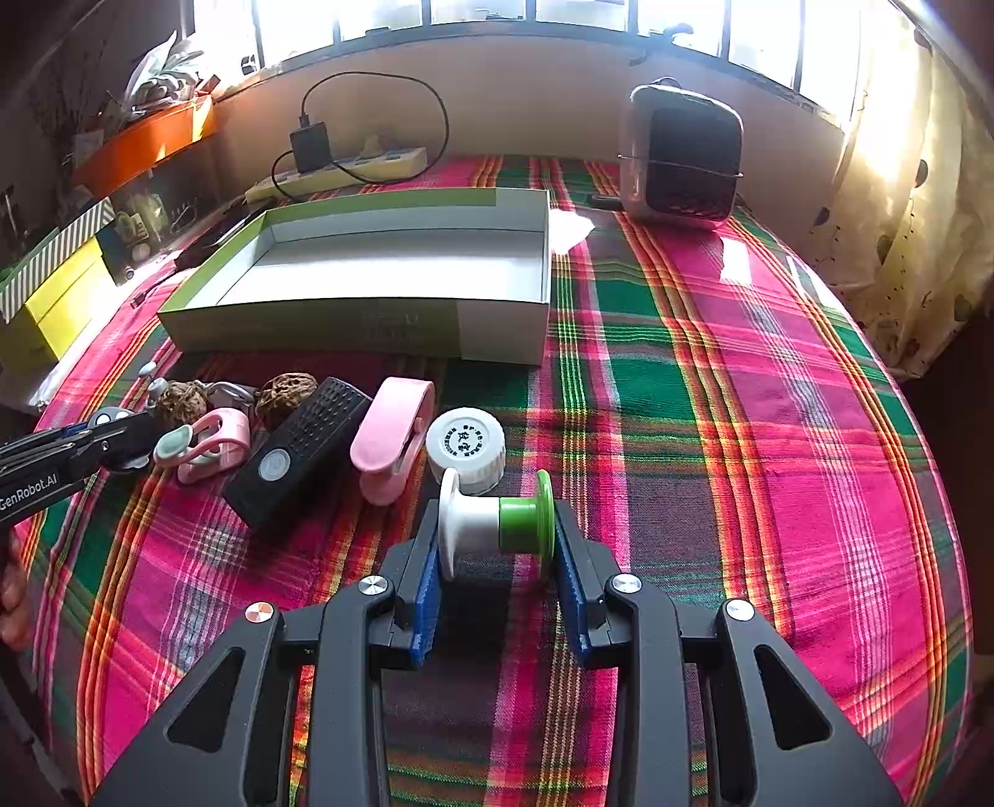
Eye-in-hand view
1. Would the pink clip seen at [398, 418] need a longer hook than the power strip to pull it in to the camera?
no
2. For an observer way out past the pink clip and the power strip, facing the camera, which would be the foreground object, the power strip or the pink clip?
the power strip
